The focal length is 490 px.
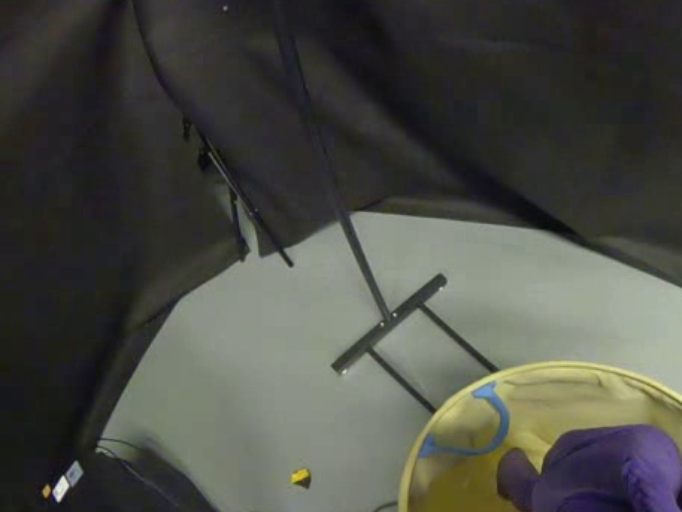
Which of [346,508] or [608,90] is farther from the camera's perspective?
[346,508]

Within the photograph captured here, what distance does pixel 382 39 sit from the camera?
0.74 metres

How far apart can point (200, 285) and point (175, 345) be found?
0.671 ft

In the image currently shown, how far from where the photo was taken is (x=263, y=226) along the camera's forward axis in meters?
1.25

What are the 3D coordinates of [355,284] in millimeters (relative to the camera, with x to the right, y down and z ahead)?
(34, 71, 1089)

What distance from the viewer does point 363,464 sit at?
30.38 inches

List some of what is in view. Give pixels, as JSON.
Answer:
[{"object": "hamper", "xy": [454, 482]}]

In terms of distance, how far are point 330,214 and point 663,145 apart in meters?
0.78

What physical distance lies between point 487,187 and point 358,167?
0.30 meters

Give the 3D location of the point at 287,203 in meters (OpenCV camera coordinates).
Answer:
(-0.139, -0.143, 1.179)

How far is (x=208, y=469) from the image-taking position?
883 millimetres

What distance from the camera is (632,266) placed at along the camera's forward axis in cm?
86.1

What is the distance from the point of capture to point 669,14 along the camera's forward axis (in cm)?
44.7

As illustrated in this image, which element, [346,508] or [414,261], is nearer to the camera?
[346,508]

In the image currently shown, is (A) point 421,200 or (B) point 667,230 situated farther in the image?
(A) point 421,200

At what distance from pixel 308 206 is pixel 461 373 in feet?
1.95

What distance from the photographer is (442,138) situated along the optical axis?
868 millimetres

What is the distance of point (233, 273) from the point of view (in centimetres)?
129.1
